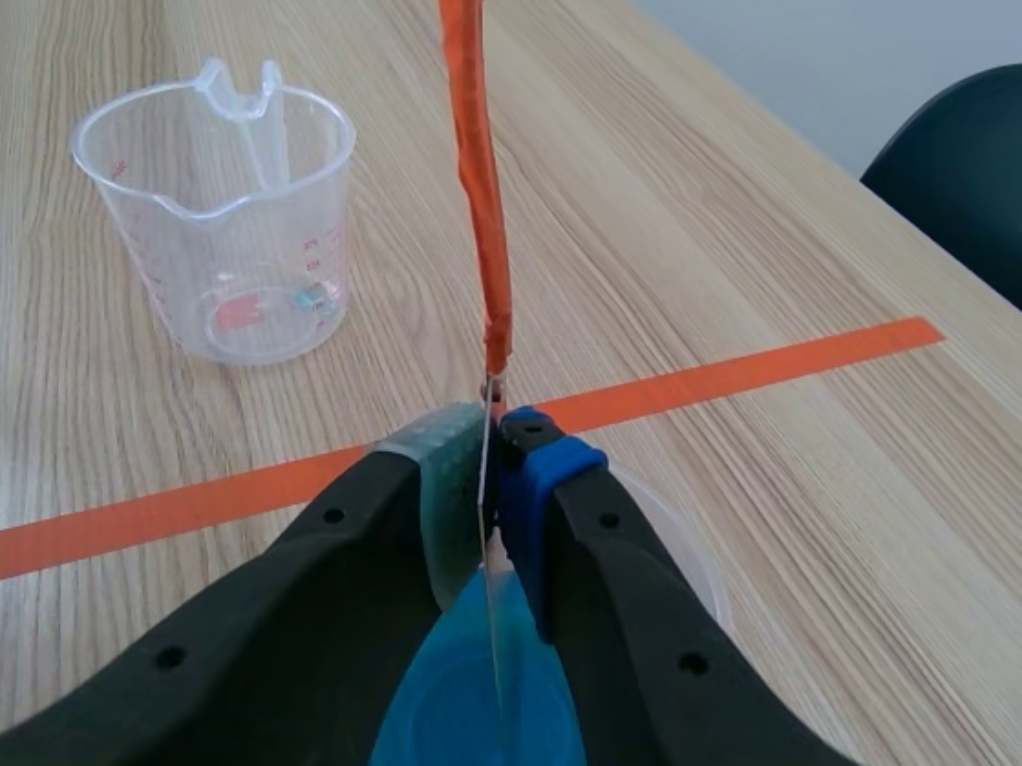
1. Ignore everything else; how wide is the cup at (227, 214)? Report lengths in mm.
90 mm
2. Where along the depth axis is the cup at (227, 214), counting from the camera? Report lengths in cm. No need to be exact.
23 cm
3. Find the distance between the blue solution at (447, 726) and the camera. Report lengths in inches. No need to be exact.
8 in
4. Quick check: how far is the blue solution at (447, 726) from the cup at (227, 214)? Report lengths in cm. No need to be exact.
17 cm
